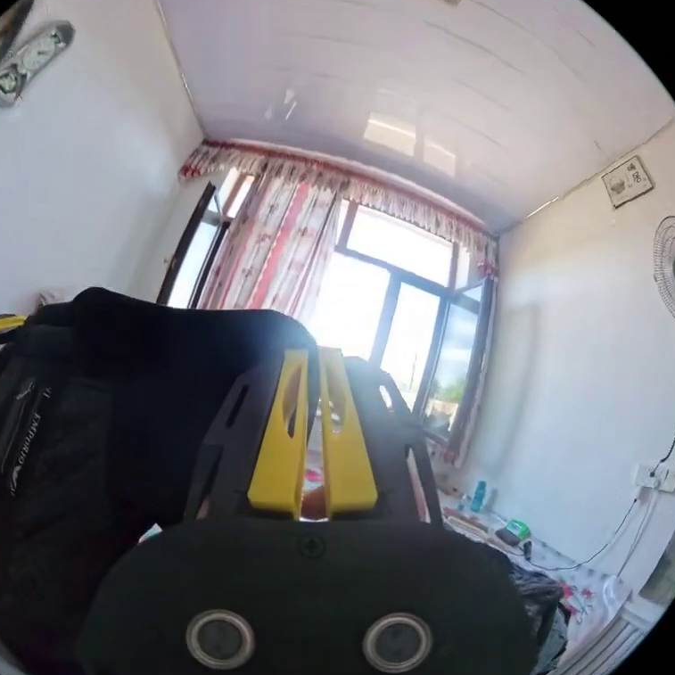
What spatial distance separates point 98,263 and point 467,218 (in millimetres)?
3447

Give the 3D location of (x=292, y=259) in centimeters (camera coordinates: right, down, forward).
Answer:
(-37.3, -67.4, 209.3)

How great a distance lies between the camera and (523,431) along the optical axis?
190.7 centimetres

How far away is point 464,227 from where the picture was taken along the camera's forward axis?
2.448 metres

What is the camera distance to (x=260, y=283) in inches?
79.65

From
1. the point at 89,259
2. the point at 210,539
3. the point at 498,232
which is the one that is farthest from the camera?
the point at 498,232

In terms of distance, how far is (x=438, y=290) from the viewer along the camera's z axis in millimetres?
2725

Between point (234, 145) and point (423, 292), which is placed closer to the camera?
point (234, 145)

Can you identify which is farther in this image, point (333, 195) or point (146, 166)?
point (333, 195)

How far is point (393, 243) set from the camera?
2579 mm

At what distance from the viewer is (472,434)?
2.484m

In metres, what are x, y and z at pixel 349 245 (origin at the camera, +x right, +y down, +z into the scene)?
(0.131, -0.925, 2.459)

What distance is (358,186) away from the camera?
219.3 centimetres

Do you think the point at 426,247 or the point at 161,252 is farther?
the point at 426,247

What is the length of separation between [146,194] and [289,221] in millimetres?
1266

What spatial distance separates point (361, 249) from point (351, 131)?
113.5cm

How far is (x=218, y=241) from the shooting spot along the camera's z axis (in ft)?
6.523

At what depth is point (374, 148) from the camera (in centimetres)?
192.2

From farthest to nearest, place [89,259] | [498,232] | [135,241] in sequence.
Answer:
[498,232]
[135,241]
[89,259]

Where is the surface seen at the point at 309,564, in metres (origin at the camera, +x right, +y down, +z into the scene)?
(-0.004, 0.046, 0.038)

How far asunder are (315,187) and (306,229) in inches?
17.24

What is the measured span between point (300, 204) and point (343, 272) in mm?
760

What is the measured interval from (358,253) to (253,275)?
1074 millimetres
